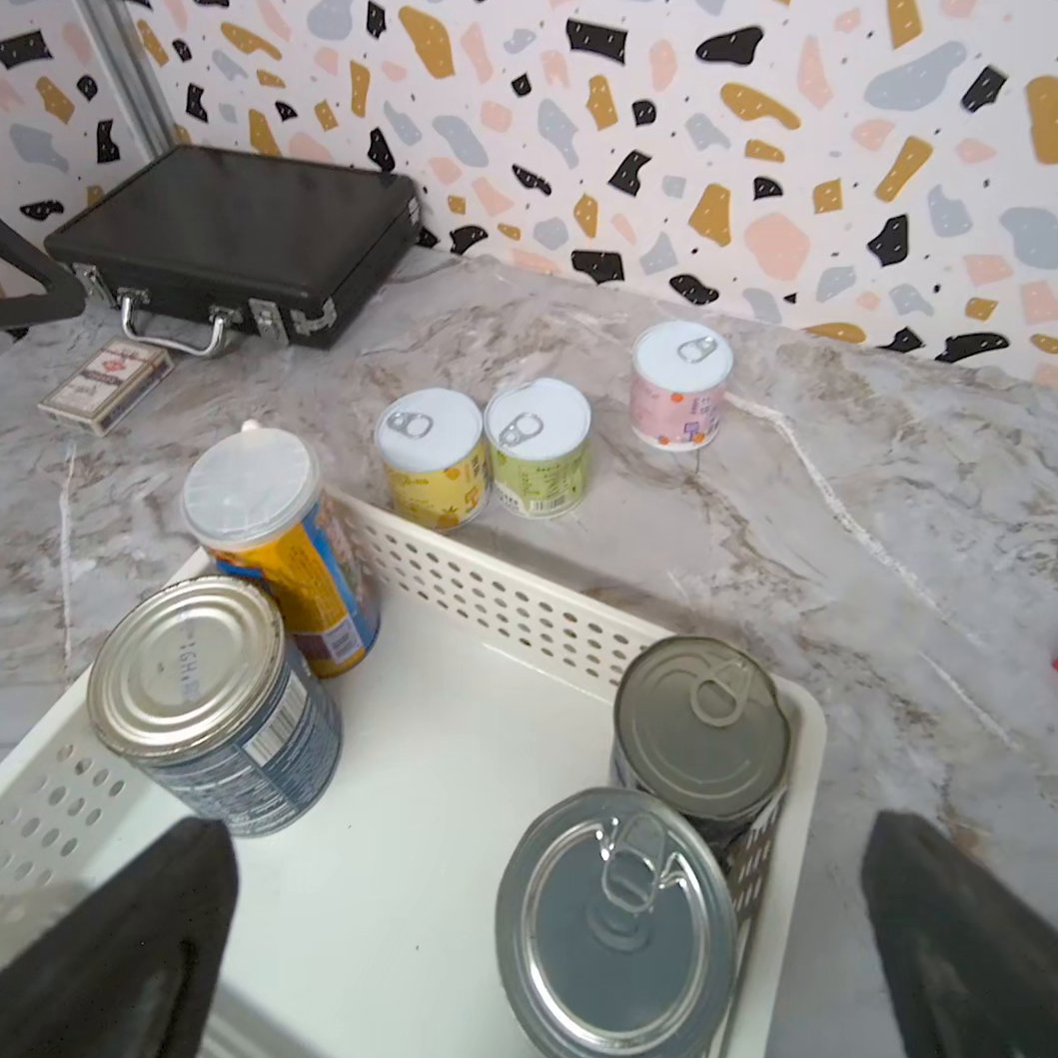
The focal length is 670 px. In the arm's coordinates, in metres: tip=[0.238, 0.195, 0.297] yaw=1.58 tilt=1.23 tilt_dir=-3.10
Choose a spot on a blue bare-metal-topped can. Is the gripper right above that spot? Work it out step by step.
Blue bare-metal-topped can: pixel (615, 930)
Going straight down, the gripper lands at: (589, 1024)
Error right in the image ≈ 0.010 m
Error up in the image ≈ 0.025 m
Image right, in the arm's axes = (cos(yaw), sin(yaw)) = (cos(1.58), sin(1.58)) = (-0.009, 1.000)
Image up, in the arm's axes = (-sin(yaw), cos(yaw)) = (-1.000, -0.009)
Move = error right · image right + error up · image up = 0.010 · (-0.009, 1.000) + 0.025 · (-1.000, -0.009) = (-0.025, 0.010) m
Goal = tip + move = (0.238, 0.195) + (-0.025, 0.010) = (0.213, 0.205) m
Length of the move = √((-0.025)² + 0.010²) = 0.027 m
Lined up (within 0.02 m)? 0.027 ≥ 0.02, so no
